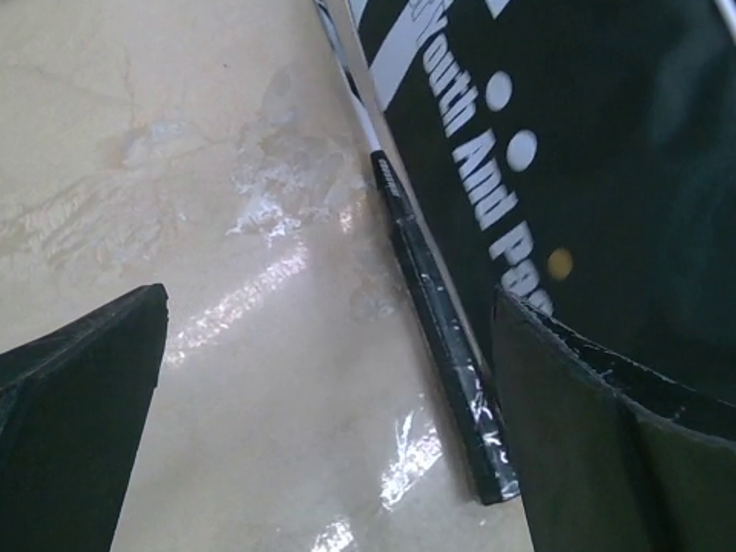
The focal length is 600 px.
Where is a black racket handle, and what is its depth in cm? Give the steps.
Location: (469, 397)
Endpoints: (389, 160), (505, 501)
Size in the image = sqrt((505 - 389)**2 + (501 - 160)**2) = 360 px
Actual size ~ 19.9 cm
Distance from the camera = focal length * actual size / size in the image = 600 * 19.9 / 360 = 33.2 cm
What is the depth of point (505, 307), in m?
0.14
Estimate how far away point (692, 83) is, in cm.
17.3
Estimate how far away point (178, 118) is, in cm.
36.4
